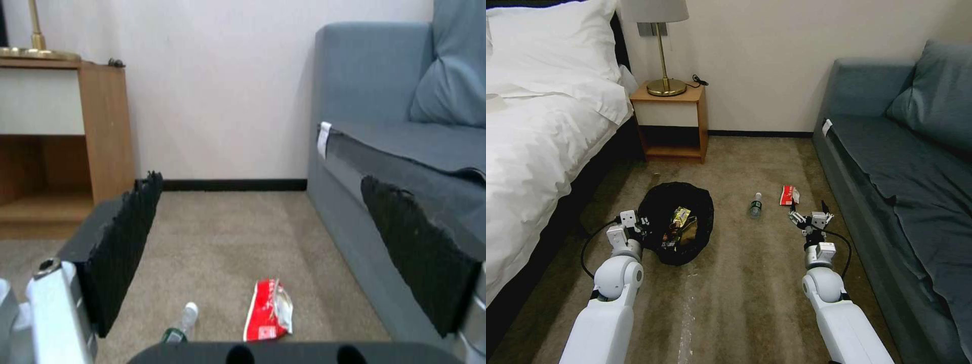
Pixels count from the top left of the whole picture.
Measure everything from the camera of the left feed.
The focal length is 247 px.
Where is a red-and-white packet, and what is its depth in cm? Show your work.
Pixel: (267, 316)
Opposite edges: (249, 310), (292, 310)
Span in pixels = 292 − 249 = 43 px
Physical span ≈ 10.6 cm
Distance = focal length × physical span ÷ span in pixels = 247 × 10.6 ÷ 43 = 60.9 cm
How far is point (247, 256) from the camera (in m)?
0.793
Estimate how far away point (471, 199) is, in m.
0.336
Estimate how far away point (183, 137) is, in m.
1.186
